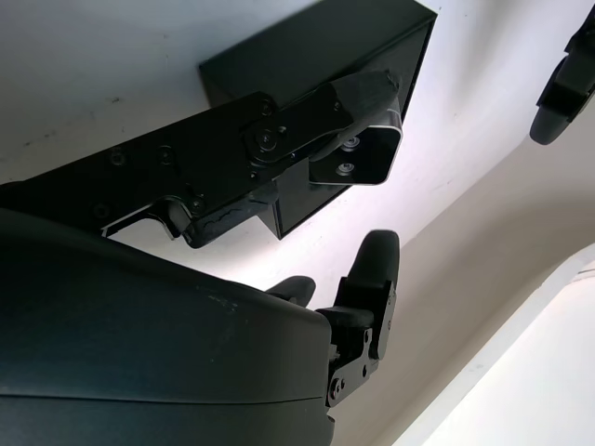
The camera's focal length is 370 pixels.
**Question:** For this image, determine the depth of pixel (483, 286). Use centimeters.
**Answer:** 98.8

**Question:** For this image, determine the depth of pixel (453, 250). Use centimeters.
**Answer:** 101.3

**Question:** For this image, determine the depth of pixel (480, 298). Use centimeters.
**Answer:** 97.5

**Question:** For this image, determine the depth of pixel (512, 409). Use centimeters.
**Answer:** 83.2

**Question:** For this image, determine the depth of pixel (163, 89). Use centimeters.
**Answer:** 12.7

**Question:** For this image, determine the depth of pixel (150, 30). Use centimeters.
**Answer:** 11.0

